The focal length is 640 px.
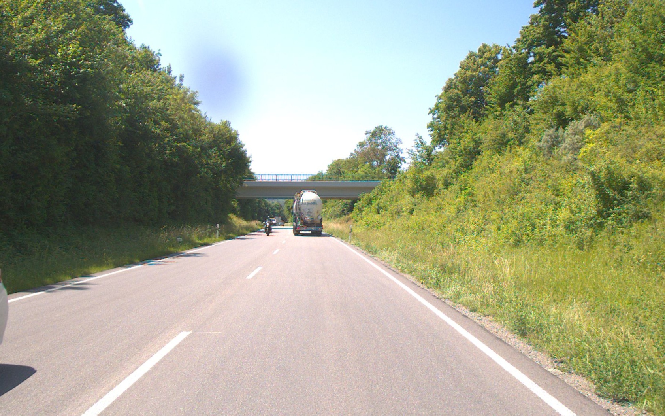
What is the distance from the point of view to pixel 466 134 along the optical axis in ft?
186

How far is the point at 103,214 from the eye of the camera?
32.2m

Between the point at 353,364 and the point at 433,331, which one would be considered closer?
the point at 353,364

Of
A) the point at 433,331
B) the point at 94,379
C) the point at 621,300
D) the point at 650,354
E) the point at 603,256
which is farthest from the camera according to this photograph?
the point at 603,256

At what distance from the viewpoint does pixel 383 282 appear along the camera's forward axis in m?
15.7

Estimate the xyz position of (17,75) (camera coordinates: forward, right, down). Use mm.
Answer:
(20831, -10270, -4107)

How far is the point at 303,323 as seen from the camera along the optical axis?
9347mm

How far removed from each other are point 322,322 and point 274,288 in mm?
4558

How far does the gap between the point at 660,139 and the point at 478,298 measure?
43.3ft

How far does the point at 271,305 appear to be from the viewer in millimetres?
11306

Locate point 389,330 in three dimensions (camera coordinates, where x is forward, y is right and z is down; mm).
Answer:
(8776, 777, 1608)

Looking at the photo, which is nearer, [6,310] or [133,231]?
[6,310]

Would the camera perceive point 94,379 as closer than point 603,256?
Yes

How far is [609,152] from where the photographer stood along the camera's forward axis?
21710mm

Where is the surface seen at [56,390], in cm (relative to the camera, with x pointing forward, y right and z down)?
(562, -244, 154)

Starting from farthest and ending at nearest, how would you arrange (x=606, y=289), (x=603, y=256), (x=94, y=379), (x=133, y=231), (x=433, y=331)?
(x=133, y=231) → (x=603, y=256) → (x=606, y=289) → (x=433, y=331) → (x=94, y=379)

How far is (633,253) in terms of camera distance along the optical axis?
1483 centimetres

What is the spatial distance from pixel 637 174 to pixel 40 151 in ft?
66.8

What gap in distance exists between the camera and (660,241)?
1447 centimetres

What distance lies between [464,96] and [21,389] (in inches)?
2663

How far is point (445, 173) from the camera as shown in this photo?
180 ft

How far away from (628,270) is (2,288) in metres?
13.3

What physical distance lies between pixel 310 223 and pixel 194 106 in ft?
44.9
